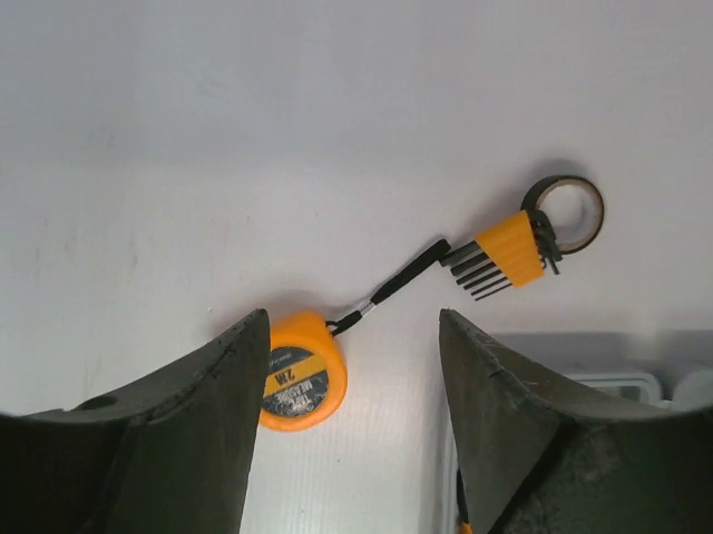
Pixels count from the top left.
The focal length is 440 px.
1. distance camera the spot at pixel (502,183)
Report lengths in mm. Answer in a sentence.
The spot at pixel (502,183) is at a depth of 234 millimetres.
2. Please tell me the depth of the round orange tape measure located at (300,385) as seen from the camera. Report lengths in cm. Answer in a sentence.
The estimated depth of the round orange tape measure located at (300,385) from the camera is 22.7 centimetres.
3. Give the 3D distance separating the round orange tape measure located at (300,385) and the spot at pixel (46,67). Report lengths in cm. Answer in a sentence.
A string stretched from the round orange tape measure located at (300,385) to the spot at pixel (46,67) would measure 19.9 centimetres.
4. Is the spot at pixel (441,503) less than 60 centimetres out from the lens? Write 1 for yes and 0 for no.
1
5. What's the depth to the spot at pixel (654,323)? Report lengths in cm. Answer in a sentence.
The spot at pixel (654,323) lies at roughly 25.7 centimetres from the camera.
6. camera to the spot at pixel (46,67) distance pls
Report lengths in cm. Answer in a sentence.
Measured from the camera, the spot at pixel (46,67) is 20.6 centimetres away.
